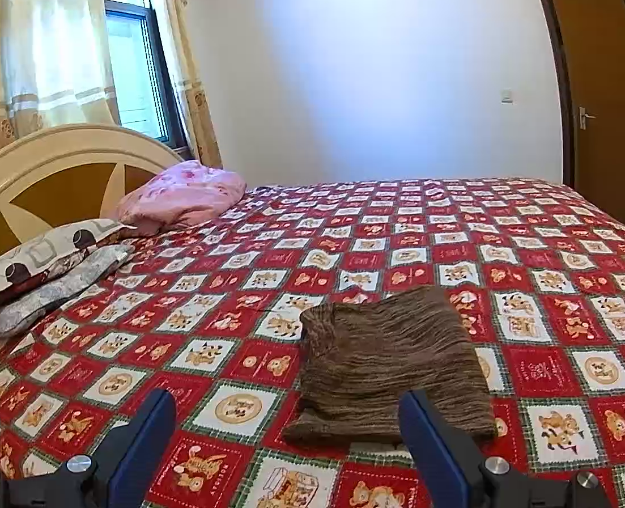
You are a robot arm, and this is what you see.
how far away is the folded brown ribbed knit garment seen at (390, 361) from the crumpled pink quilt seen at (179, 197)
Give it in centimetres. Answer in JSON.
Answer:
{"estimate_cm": 116.7}
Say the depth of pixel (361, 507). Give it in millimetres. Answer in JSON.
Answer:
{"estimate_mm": 233}
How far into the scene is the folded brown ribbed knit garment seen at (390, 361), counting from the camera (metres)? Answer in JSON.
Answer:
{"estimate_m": 0.363}
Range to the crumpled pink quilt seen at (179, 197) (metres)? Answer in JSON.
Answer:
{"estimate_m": 1.298}
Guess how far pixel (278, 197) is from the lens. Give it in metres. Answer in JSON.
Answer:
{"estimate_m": 1.496}
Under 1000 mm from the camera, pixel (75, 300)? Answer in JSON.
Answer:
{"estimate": true}
